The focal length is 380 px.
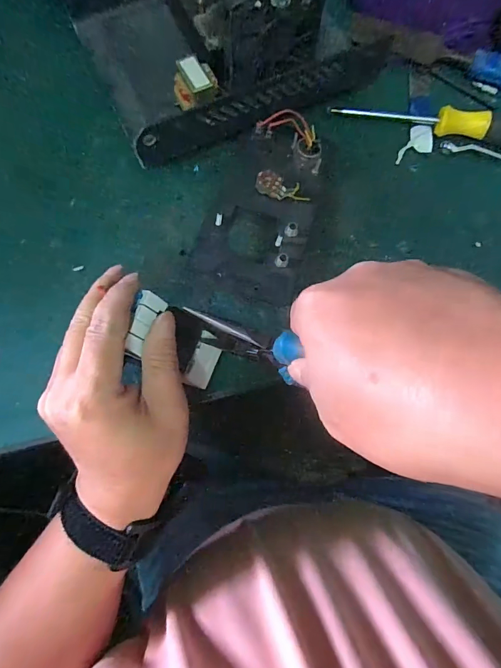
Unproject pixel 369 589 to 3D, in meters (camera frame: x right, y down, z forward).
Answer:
(0.076, 0.163, 0.240)

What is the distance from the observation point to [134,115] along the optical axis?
1.107 ft

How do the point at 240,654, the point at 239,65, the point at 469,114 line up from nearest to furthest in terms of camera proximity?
1. the point at 240,654
2. the point at 239,65
3. the point at 469,114

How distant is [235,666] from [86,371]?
183 mm

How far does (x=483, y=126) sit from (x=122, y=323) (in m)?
0.34

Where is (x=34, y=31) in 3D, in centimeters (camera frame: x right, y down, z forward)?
(-20.4, -28.6, 35.6)

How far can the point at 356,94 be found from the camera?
345mm

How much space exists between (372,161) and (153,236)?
0.676 feet

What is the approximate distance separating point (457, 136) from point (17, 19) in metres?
0.42

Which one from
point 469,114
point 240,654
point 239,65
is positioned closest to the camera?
point 240,654

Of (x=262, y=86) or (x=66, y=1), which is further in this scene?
(x=66, y=1)

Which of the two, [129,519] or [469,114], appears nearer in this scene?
[129,519]

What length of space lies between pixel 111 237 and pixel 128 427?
0.622 ft

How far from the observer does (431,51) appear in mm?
357

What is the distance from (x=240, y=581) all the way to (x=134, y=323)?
0.20m

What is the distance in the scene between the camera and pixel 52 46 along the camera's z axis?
35.5 centimetres

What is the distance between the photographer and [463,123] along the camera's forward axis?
1.085 ft

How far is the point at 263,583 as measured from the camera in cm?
25.2

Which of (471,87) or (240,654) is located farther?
(471,87)

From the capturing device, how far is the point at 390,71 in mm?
357

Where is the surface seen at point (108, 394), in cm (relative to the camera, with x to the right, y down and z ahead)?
(-7.1, 3.0, 18.9)

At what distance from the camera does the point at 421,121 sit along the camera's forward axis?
0.34 m

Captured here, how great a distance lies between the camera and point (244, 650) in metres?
0.22
